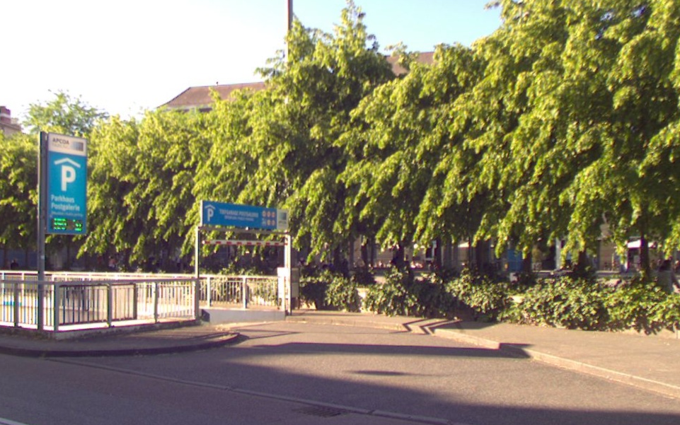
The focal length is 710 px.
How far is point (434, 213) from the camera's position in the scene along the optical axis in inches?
654

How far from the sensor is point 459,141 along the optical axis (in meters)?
17.0

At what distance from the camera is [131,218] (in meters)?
26.8

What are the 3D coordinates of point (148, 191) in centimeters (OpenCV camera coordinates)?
(-726, -79, 2603)

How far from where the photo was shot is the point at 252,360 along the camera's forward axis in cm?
1128

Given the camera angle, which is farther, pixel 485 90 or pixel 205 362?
pixel 485 90

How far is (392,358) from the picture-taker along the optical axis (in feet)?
37.9

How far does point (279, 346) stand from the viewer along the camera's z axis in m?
13.0

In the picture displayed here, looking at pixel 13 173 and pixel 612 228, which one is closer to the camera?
pixel 612 228

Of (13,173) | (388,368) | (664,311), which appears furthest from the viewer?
(13,173)

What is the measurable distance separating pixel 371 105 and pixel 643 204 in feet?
22.1

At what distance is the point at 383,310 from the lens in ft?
62.3

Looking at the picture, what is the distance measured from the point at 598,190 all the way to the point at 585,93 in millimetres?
1790

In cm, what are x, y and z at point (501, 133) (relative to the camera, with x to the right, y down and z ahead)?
(342, -165, 1624)

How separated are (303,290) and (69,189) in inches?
359

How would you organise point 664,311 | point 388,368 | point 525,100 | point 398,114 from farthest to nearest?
1. point 398,114
2. point 525,100
3. point 664,311
4. point 388,368

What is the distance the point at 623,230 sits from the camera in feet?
47.3

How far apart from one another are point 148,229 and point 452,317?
1388 centimetres

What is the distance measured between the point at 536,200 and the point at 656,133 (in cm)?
246

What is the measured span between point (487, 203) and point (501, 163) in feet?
3.49

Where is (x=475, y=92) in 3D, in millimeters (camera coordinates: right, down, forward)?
(2800, -2453, 15841)

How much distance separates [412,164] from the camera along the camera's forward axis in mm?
17748

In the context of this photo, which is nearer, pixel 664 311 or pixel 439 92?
pixel 664 311
